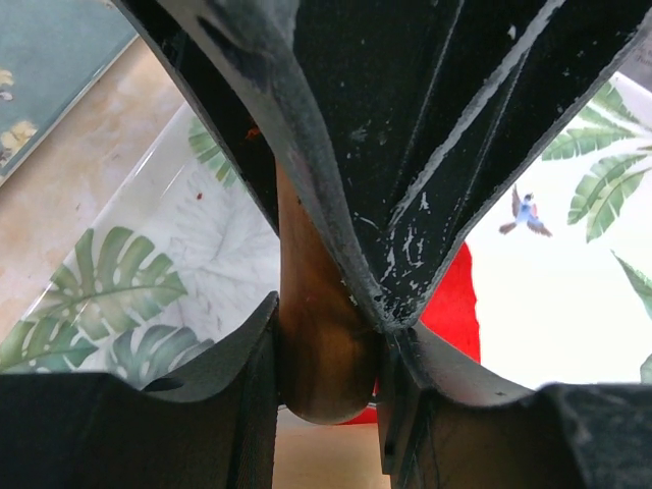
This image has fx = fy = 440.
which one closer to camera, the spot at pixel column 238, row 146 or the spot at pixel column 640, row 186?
the spot at pixel column 238, row 146
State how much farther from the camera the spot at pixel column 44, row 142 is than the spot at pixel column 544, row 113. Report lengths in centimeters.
around 13.0 centimeters
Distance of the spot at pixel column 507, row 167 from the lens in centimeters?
around 8.3 centimeters
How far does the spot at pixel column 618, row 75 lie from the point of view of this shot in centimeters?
around 27.6 centimeters
